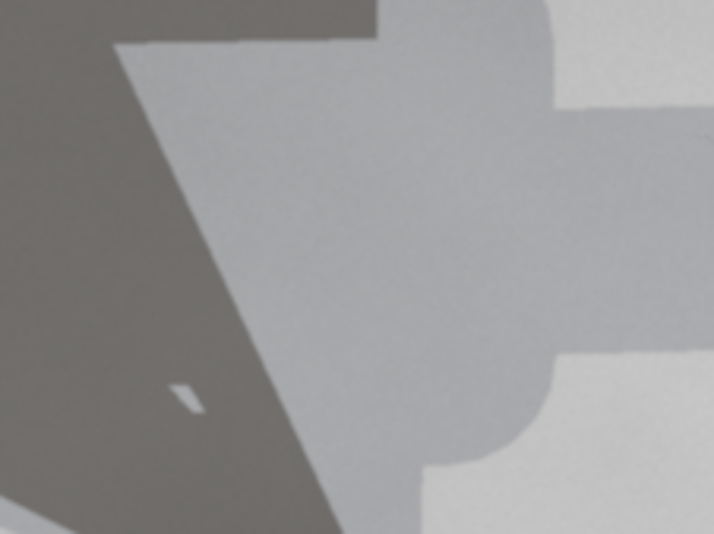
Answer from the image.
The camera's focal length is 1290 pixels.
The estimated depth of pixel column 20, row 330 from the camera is 124 mm.
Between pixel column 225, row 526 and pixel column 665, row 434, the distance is 43 mm.
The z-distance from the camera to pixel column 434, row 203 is 121 mm.
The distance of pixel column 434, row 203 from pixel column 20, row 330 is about 41 mm.
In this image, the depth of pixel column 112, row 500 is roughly 125 mm.
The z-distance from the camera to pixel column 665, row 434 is 122 mm.
